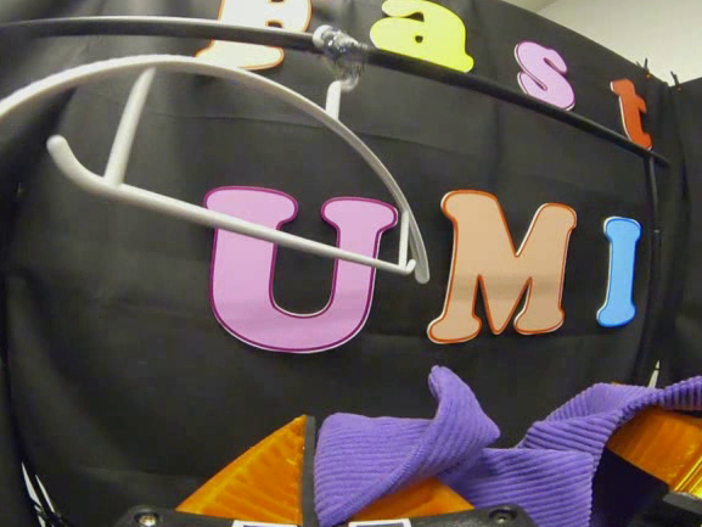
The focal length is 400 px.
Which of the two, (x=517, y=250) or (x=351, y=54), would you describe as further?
(x=517, y=250)

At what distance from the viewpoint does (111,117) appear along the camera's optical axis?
50.7 centimetres

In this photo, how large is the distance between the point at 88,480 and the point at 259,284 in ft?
1.626

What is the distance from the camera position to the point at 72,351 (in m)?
0.468

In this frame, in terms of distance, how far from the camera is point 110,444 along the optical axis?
46.6 centimetres

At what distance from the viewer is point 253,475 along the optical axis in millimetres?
95

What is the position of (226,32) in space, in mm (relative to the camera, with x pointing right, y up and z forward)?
(-82, 178, 211)

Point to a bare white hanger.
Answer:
[225,158]

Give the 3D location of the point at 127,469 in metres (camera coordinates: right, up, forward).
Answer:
(-0.347, -0.386, 0.466)

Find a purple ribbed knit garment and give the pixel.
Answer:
(469, 463)

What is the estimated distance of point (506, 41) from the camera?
0.718 meters

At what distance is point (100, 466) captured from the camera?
449mm

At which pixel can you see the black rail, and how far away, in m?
[469,79], 0.280 m

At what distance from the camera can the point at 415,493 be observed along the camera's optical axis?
0.095 m

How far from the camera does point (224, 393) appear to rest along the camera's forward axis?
0.550m

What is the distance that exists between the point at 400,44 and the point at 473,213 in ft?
1.311

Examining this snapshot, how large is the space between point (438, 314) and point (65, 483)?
733mm

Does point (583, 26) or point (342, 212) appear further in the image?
point (583, 26)

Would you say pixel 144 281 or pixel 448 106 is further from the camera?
pixel 448 106

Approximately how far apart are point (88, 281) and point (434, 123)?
65.0 centimetres
